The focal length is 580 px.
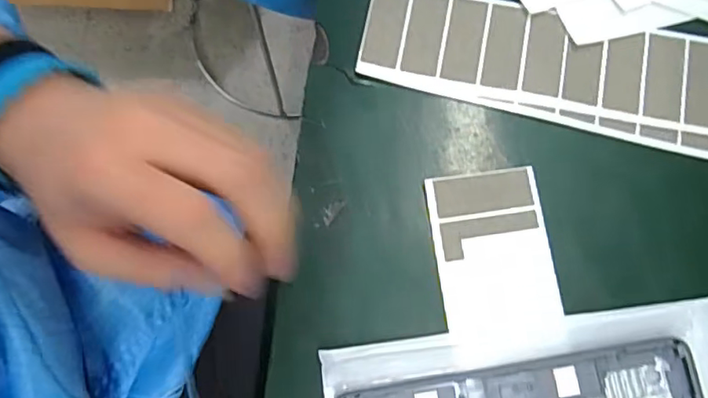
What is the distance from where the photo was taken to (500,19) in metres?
0.316

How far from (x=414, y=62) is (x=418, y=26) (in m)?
0.022

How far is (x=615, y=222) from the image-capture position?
29.4 cm

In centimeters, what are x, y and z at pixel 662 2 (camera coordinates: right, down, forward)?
(17.0, -10.9, 31.6)

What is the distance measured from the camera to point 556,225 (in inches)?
11.69

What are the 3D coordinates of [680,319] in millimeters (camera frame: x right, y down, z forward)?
(156, 58, 275)

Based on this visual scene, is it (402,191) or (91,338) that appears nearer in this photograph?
(402,191)

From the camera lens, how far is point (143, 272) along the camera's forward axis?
23.2 cm

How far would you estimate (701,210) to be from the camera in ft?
0.953

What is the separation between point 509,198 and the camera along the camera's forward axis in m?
0.297

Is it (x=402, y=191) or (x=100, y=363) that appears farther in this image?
(x=100, y=363)

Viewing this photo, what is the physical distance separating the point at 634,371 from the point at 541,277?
0.059 meters

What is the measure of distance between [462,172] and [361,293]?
0.263ft

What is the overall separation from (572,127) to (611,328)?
4.08 inches

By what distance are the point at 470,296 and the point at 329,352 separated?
2.87 inches

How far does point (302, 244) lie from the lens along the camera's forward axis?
11.57 inches

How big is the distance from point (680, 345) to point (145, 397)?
0.302 meters

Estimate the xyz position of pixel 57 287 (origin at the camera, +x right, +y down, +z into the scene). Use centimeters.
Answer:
(-17.6, 5.3, 35.3)

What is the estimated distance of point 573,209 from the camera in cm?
29.8

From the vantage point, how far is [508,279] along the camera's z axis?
0.938ft

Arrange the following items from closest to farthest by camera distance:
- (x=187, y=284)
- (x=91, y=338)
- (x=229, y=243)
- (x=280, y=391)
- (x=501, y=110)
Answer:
1. (x=229, y=243)
2. (x=187, y=284)
3. (x=280, y=391)
4. (x=501, y=110)
5. (x=91, y=338)

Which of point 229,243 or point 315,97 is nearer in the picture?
point 229,243

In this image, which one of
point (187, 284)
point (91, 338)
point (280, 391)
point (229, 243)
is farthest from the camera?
point (91, 338)
